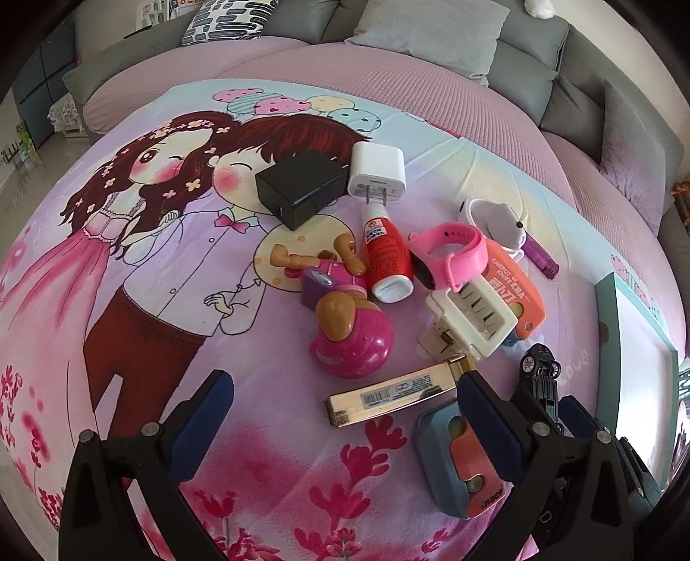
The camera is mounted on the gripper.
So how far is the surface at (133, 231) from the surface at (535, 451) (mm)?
257
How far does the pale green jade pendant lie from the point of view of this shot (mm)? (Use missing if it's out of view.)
missing
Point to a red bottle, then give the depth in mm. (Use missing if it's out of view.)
(386, 255), 138 millimeters
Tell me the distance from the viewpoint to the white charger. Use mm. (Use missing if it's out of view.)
174
